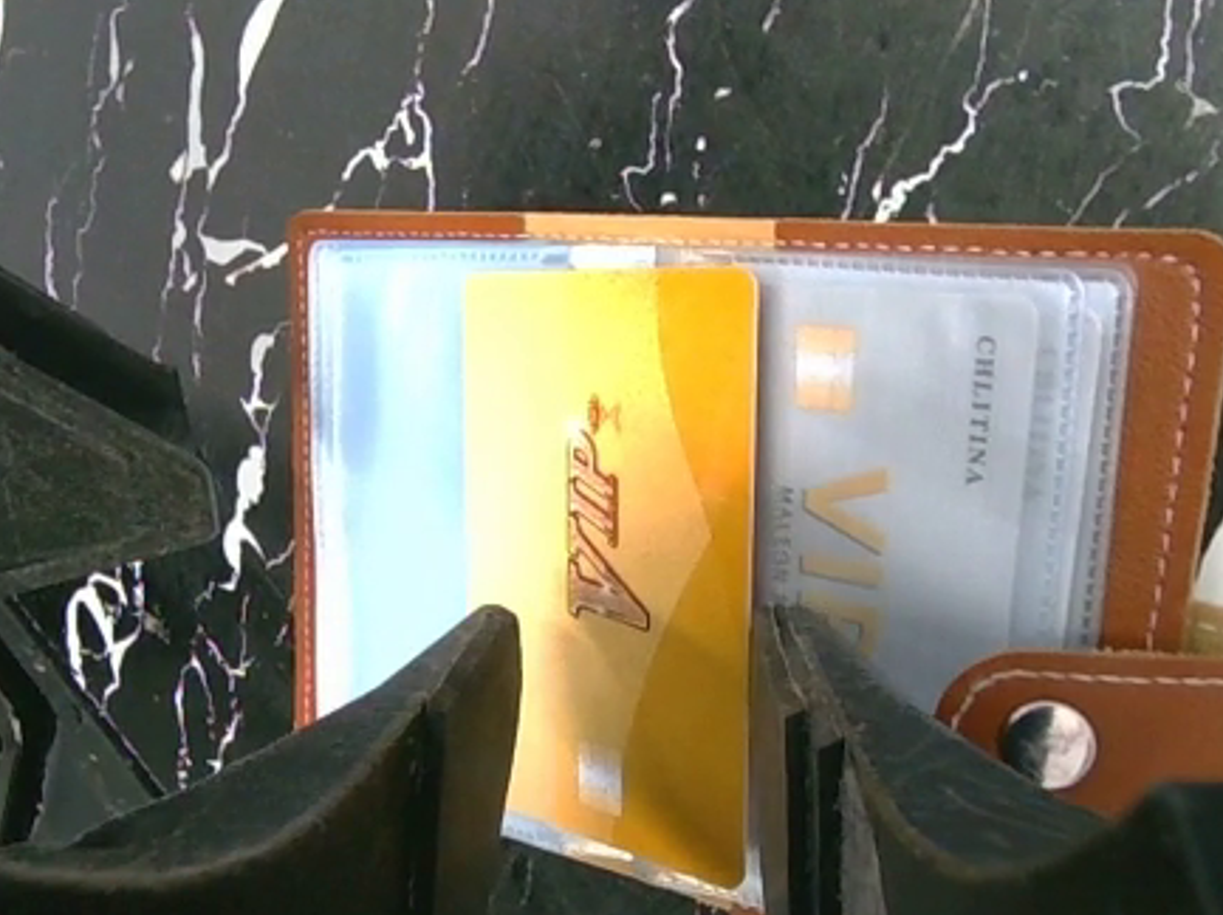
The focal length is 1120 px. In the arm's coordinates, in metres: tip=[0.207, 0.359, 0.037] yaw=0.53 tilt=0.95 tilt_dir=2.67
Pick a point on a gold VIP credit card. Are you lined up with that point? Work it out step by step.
Gold VIP credit card: pixel (622, 557)
Going straight down, the gripper lands at: (665, 614)
Error right in the picture: about -0.007 m
Error up in the picture: about 0.008 m
Picture right, in the arm's axes = (cos(yaw), sin(yaw)) = (cos(0.53), sin(0.53)) = (0.863, 0.506)
Picture up, in the arm's axes = (-sin(yaw), cos(yaw)) = (-0.506, 0.863)
Move = error right * picture right + error up * picture up = -0.007 * (0.863, 0.506) + 0.008 * (-0.506, 0.863) = (-0.010, 0.003) m
Target = tip + move = (0.207, 0.359) + (-0.010, 0.003) = (0.197, 0.362) m
Length of the move = sqrt((-0.010)^2 + 0.003^2) = 0.010 m
Lined up (within 0.02 m)? 0.010 < 0.02, so yes
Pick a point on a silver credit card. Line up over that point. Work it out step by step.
Silver credit card: pixel (919, 492)
Going straight down, the gripper lands at: (665, 614)
Error right in the picture: about 0.036 m
Error up in the picture: about 0.020 m
Picture right, in the arm's axes = (cos(yaw), sin(yaw)) = (cos(0.53), sin(0.53)) = (0.863, 0.506)
Picture up, in the arm's axes = (-sin(yaw), cos(yaw)) = (-0.506, 0.863)
Move = error right * picture right + error up * picture up = 0.036 * (0.863, 0.506) + 0.020 * (-0.506, 0.863) = (0.021, 0.035) m
Target = tip + move = (0.207, 0.359) + (0.021, 0.035) = (0.228, 0.394) m
Length of the move = sqrt(0.021^2 + 0.035^2) = 0.041 m
Lined up already (within 0.02 m)? 0.041 >= 0.02, so no
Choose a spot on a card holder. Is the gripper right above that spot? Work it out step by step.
Card holder: pixel (1179, 436)
Going straight down, the gripper lands at: (665, 614)
Error right in the picture: about 0.065 m
Error up in the picture: about 0.027 m
Picture right, in the arm's axes = (cos(yaw), sin(yaw)) = (cos(0.53), sin(0.53)) = (0.863, 0.506)
Picture up, in the arm's axes = (-sin(yaw), cos(yaw)) = (-0.506, 0.863)
Move = error right * picture right + error up * picture up = 0.065 * (0.863, 0.506) + 0.027 * (-0.506, 0.863) = (0.042, 0.056) m
Target = tip + move = (0.207, 0.359) + (0.042, 0.056) = (0.249, 0.415) m
Length of the move = sqrt(0.042^2 + 0.056^2) = 0.070 m
Lined up (within 0.02 m)? 0.070 >= 0.02, so no
